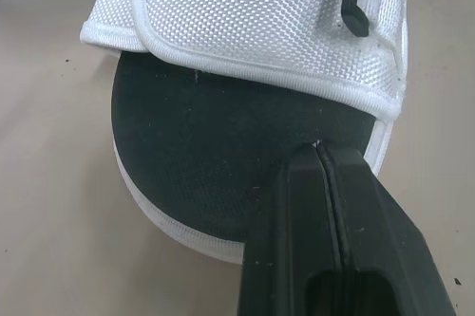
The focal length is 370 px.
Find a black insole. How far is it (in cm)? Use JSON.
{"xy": [203, 140], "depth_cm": 10.0}
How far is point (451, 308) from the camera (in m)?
0.055
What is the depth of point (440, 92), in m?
0.130
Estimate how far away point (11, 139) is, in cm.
15.3
